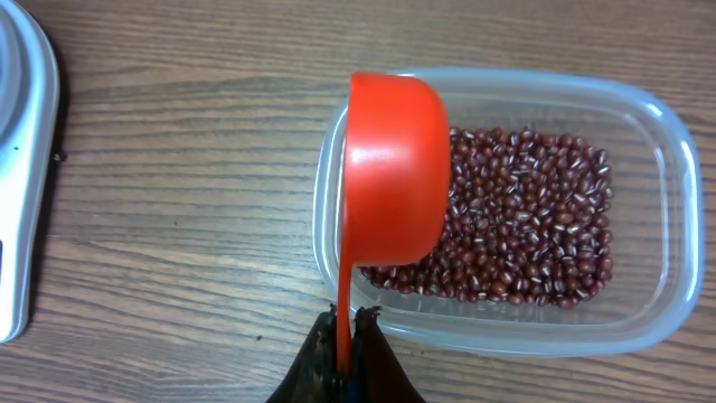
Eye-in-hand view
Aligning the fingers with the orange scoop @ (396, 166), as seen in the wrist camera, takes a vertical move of 4.0 centimetres up.
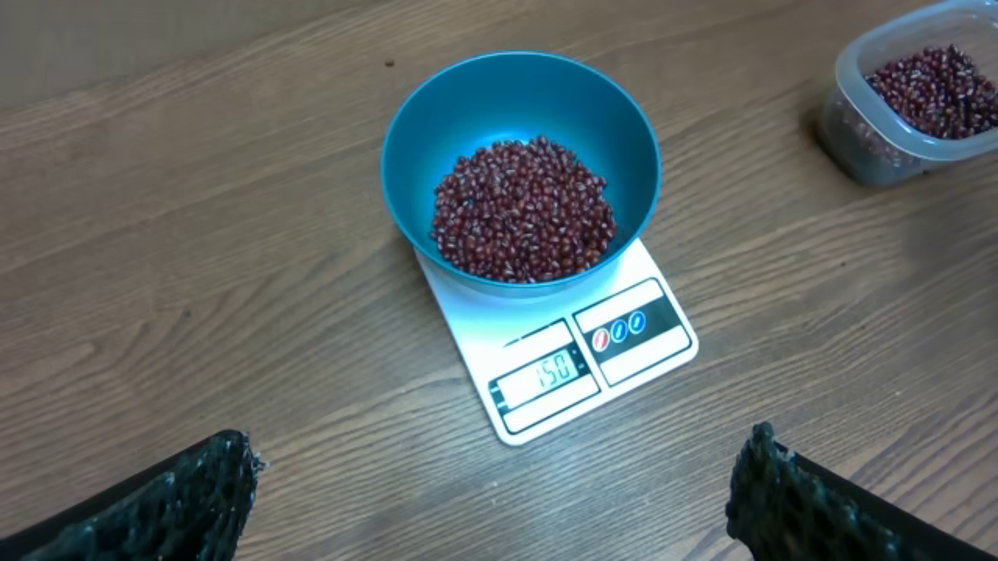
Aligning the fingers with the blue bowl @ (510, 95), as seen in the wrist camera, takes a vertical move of 3.3 centimetres up.
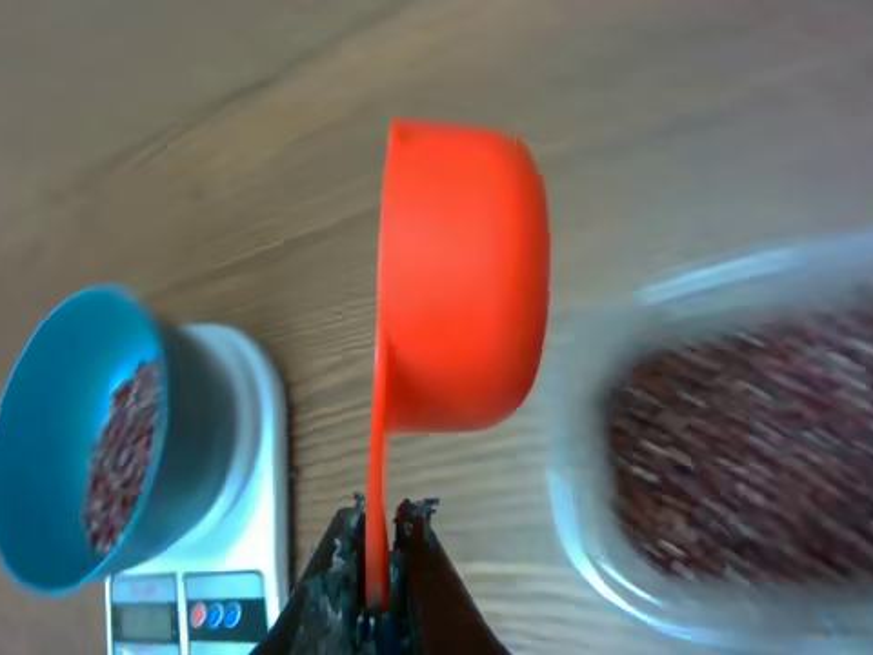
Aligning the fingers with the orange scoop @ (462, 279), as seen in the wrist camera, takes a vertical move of 3.9 centimetres up.
